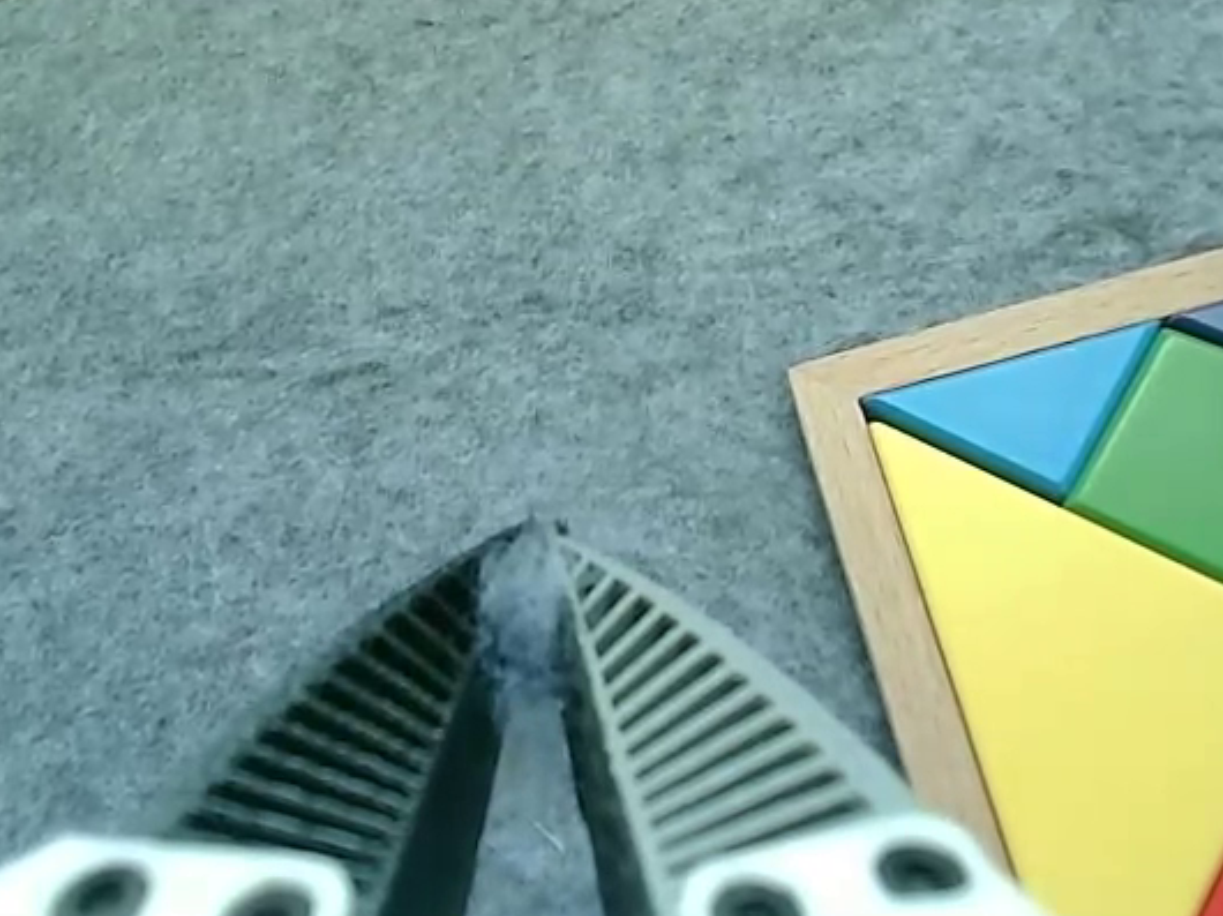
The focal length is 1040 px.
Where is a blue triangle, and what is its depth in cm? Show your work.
Position in the image: (1025, 418)
Opposite edges: (1009, 360), (1045, 494)
Size in the image = √((1045 − 1009)² + (494 − 360)²) = 139 px
True size ≈ 2.3 cm
Depth = focal length × true size / size in the image = 1040 × 2.3 / 139 = 17.2 cm
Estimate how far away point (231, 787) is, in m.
0.090
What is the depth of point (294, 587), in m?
0.200
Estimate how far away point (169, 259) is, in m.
0.251
